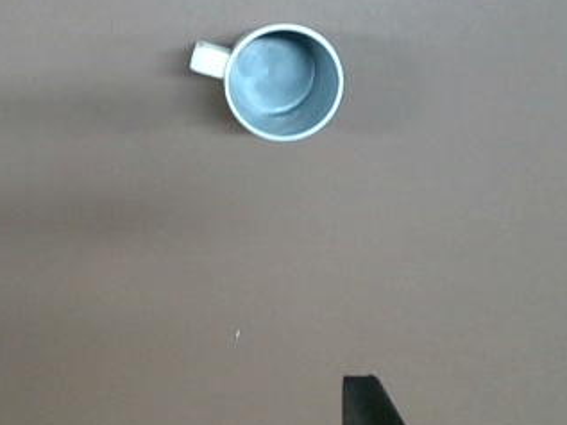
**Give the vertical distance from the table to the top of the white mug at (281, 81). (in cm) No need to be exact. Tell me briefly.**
It reaches 5 cm.

